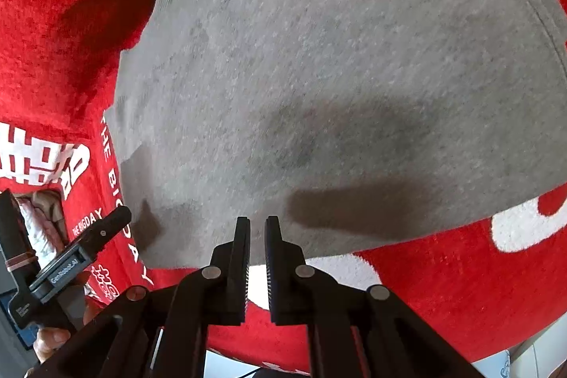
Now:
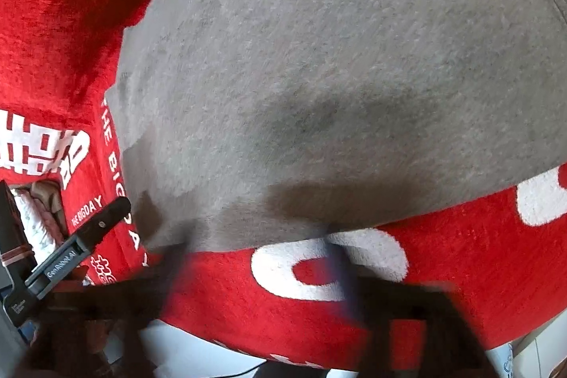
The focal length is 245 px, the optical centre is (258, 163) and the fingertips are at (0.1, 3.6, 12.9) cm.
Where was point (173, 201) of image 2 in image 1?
[170, 220]
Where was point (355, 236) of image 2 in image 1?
[332, 260]
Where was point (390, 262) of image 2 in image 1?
[365, 283]
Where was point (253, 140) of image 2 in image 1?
[239, 173]
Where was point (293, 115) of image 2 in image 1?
[273, 153]
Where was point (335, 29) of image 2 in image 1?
[314, 70]
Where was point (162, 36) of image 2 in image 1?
[157, 65]
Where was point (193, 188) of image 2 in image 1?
[187, 210]
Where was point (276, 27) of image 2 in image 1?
[260, 66]
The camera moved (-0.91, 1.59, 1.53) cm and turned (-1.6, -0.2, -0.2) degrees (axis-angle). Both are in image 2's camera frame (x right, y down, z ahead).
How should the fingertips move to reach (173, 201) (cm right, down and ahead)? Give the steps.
Match in image 1: (170, 220)
Lens distortion: too large to triangulate
Depth ≈ 20.1 cm
Right of the camera ≈ -7.3 cm
Down from the camera ≈ 3.2 cm
From the fingertips = (right, down, depth) - fingertips = (-7.3, 3.2, 20.1) - (0.1, 3.6, 12.9) = (-7.4, -0.4, 7.2) cm
Would closing now pinch that exact spot? no
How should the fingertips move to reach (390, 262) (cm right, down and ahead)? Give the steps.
Match in image 1: (365, 283)
Lens distortion: too large to triangulate
Depth ≈ 11.7 cm
Right of the camera ≈ 7.6 cm
Down from the camera ≈ 5.6 cm
From the fingertips = (right, down, depth) - fingertips = (7.6, 5.6, 11.7) - (0.1, 3.6, 12.9) = (7.5, 2.0, -1.2) cm
Would closing now pinch that exact spot? no
